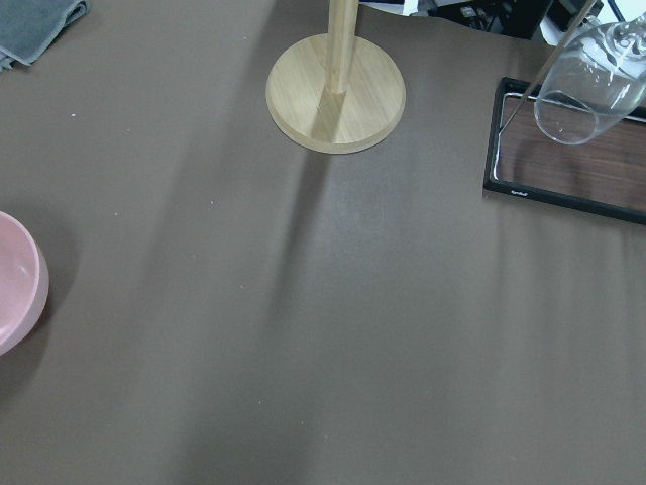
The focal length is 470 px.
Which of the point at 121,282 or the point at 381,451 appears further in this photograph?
the point at 121,282

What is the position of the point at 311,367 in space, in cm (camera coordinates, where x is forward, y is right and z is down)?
(40.6, -1.1, 11.0)

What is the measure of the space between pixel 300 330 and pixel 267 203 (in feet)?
0.427

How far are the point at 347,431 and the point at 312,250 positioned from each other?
16.4cm

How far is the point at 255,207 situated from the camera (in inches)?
18.10

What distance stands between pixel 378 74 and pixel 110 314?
363mm

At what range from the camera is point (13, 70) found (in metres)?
0.508

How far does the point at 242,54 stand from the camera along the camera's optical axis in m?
0.527

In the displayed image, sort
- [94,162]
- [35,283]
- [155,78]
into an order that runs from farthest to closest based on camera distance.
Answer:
[155,78] → [94,162] → [35,283]

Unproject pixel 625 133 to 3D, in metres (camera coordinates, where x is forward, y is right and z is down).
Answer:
(0.501, 0.324, -0.115)

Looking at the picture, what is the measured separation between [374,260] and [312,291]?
0.067m

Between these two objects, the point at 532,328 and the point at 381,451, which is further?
the point at 532,328

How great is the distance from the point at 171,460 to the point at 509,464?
276 millimetres

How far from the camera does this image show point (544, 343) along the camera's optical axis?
421 millimetres

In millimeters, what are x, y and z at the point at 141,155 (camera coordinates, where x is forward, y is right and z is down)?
(476, -186, -88)

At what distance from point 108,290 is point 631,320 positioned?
1.580 ft

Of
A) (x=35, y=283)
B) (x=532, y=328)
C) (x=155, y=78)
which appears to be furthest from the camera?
(x=155, y=78)

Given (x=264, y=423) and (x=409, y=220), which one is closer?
(x=264, y=423)

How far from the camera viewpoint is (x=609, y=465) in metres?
0.385

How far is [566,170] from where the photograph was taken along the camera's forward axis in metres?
0.481

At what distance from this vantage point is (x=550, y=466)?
1.258 feet

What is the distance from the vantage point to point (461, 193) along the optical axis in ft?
1.551

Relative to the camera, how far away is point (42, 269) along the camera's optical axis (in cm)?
38.5
